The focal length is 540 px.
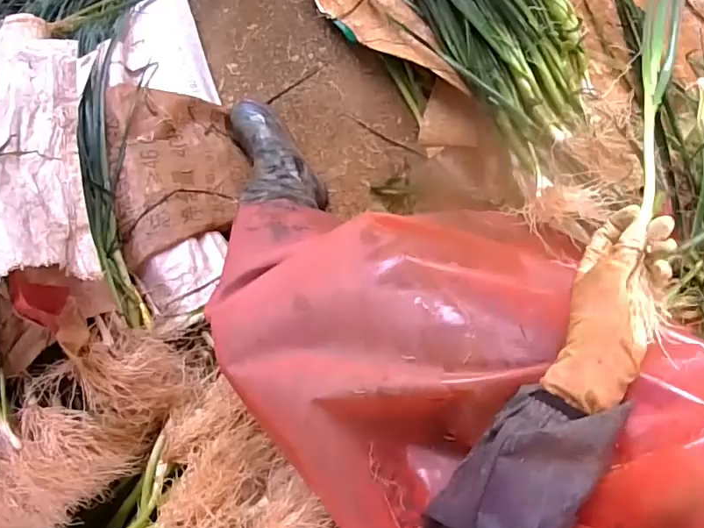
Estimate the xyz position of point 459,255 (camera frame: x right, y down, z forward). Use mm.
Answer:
(86, -7, 429)

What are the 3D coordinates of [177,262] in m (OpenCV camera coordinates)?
(-0.241, -0.011, 0.711)

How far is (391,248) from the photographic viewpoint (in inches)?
17.27

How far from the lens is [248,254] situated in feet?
1.803

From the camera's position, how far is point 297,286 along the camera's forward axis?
44.8 centimetres

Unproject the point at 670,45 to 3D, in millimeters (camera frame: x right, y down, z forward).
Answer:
(303, -247, 460)

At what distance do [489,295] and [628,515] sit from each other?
0.645 feet

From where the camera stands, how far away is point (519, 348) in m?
0.394

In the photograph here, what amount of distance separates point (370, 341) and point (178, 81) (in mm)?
697

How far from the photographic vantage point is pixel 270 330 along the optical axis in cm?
43.8

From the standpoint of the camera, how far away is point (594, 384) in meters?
0.328

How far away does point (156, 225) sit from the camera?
71.4cm

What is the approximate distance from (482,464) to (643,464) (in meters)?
0.122

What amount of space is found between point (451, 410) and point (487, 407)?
27 millimetres

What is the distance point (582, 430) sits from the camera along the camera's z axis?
1.012ft

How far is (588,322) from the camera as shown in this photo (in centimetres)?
33.8

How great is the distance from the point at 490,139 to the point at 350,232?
296 millimetres
